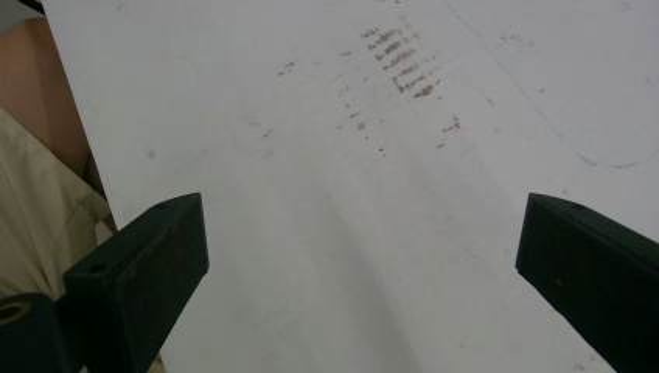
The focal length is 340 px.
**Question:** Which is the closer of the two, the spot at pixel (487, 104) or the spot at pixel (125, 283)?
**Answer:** The spot at pixel (125, 283)

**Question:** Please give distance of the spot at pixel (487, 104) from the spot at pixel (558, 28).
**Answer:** 4 inches

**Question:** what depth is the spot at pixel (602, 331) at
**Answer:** 3 inches

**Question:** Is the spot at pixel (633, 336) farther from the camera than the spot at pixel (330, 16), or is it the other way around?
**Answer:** The spot at pixel (330, 16)

